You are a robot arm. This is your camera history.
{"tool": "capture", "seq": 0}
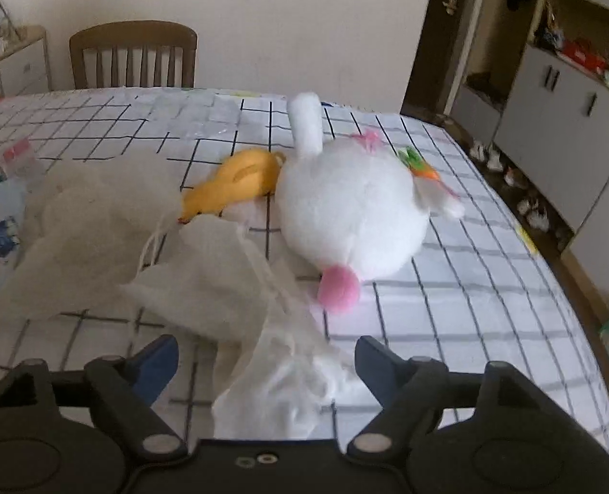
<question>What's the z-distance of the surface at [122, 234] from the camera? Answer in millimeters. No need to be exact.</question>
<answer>approx. 212 millimetres</answer>
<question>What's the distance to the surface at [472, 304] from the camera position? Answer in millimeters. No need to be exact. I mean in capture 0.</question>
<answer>approx. 252 millimetres</answer>
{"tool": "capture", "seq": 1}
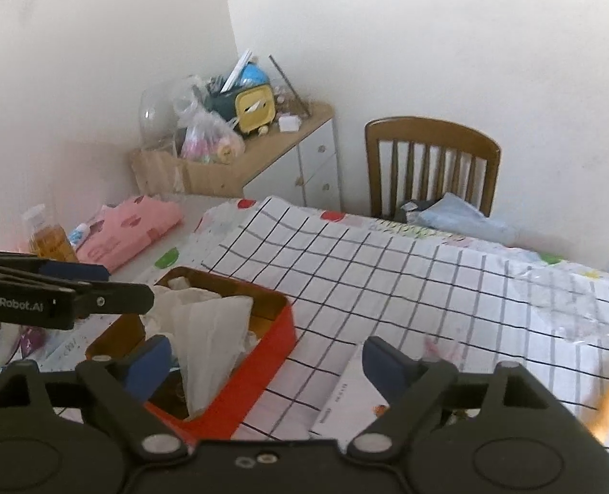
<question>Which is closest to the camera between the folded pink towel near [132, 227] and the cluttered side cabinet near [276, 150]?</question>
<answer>the folded pink towel</answer>
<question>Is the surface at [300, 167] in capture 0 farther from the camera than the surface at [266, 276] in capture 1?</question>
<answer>no</answer>
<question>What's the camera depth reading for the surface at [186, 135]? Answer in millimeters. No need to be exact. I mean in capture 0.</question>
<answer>approx. 369 millimetres</answer>
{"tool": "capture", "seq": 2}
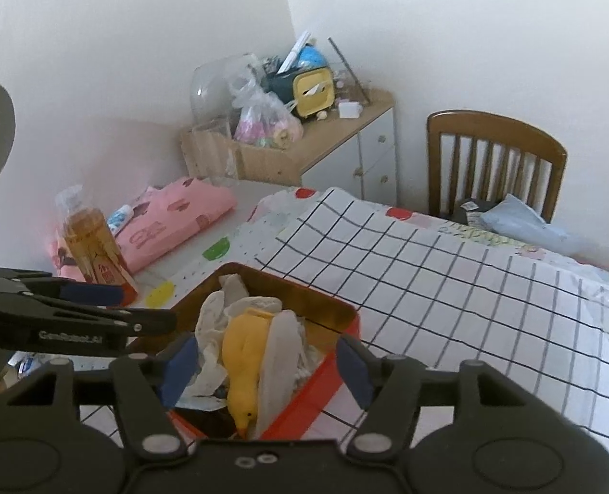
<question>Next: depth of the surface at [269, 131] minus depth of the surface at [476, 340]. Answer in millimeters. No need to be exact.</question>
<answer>approx. 439 millimetres</answer>
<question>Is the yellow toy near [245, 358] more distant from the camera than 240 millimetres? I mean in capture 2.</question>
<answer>yes</answer>
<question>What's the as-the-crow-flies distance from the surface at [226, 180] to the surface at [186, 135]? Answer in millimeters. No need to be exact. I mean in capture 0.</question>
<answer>approx. 132 millimetres</answer>
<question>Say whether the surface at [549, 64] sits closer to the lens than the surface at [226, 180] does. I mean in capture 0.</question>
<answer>no</answer>
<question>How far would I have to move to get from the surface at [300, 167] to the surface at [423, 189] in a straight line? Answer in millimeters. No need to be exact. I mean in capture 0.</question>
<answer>approx. 78 millimetres</answer>
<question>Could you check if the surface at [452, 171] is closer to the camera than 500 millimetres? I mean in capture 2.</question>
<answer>no</answer>
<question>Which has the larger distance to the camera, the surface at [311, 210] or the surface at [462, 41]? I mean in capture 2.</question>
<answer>the surface at [462, 41]</answer>
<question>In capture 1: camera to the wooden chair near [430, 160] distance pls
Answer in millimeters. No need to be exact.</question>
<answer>approx. 1105 millimetres</answer>
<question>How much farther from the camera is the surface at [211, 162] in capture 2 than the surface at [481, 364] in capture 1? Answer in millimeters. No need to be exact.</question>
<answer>436 millimetres</answer>
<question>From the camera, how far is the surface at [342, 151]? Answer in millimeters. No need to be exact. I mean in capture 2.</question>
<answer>approx. 850 millimetres</answer>
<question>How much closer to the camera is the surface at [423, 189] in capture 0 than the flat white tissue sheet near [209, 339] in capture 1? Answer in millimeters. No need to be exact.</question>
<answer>124 millimetres</answer>
